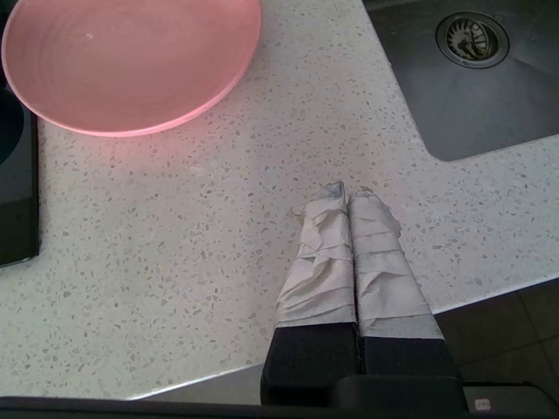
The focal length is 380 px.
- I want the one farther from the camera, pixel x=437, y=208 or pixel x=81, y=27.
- Pixel x=81, y=27
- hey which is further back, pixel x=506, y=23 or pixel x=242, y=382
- Pixel x=506, y=23
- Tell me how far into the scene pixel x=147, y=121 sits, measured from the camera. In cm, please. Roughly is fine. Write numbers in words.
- Twenty-nine centimetres
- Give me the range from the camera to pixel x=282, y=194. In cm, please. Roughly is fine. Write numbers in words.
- Twenty-eight centimetres
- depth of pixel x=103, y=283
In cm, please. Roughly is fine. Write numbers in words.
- Twenty-seven centimetres
